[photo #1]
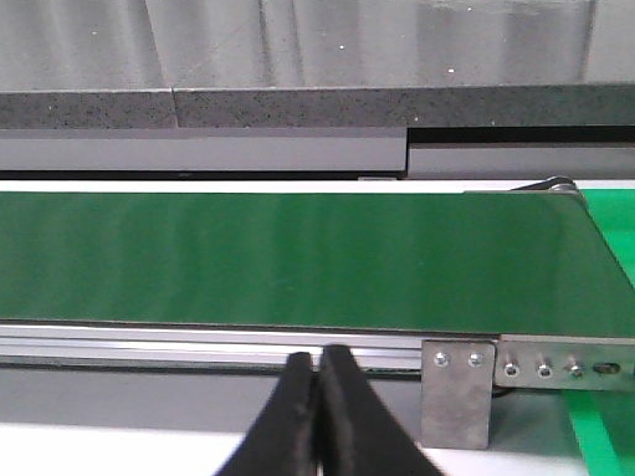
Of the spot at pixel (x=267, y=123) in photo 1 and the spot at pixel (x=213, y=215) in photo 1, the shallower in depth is the spot at pixel (x=213, y=215) in photo 1.
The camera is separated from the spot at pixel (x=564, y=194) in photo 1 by 16 in.
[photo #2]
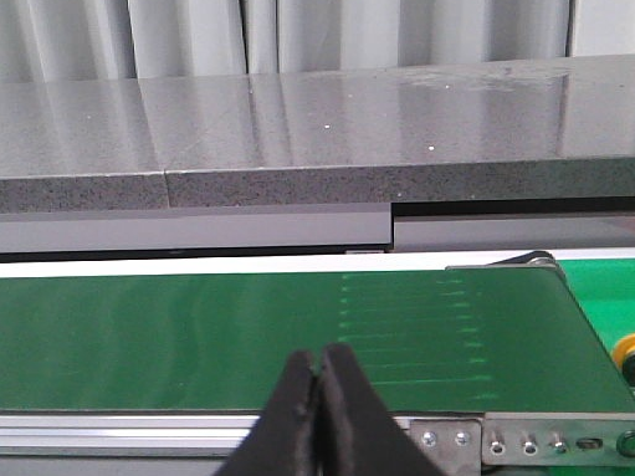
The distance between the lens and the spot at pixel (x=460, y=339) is 14 in.
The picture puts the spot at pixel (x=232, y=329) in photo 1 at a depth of 12 in.
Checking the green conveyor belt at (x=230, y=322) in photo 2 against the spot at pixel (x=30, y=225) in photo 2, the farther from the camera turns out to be the spot at pixel (x=30, y=225) in photo 2.
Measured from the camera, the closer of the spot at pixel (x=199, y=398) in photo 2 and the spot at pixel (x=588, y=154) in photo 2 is the spot at pixel (x=199, y=398) in photo 2.
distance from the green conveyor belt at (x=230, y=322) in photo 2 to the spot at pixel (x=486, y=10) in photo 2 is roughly 37 in
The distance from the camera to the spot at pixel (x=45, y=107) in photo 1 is 23 in.
